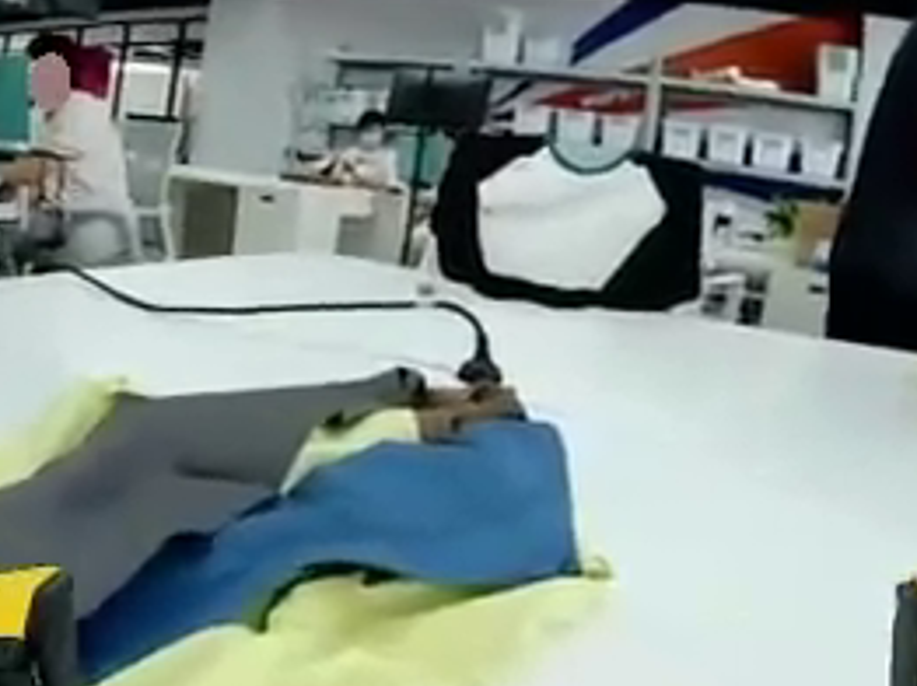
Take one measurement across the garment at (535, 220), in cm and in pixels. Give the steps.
Actual span ≈ 44.4 cm
Edges: (437, 207), (697, 242)
Span in the image = √((697 − 437)² + (242 − 207)²) = 262 px
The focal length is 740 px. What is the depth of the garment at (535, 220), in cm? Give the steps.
Depth = focal length × actual span ÷ span in the image = 740 × 44.4 ÷ 262 = 125.4 cm
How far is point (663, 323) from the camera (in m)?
1.00
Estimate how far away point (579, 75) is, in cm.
529.2
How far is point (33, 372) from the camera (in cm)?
43.7
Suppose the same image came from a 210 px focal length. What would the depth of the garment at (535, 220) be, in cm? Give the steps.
Depth = focal length × actual span ÷ span in the image = 210 × 44.4 ÷ 262 = 35.6 cm
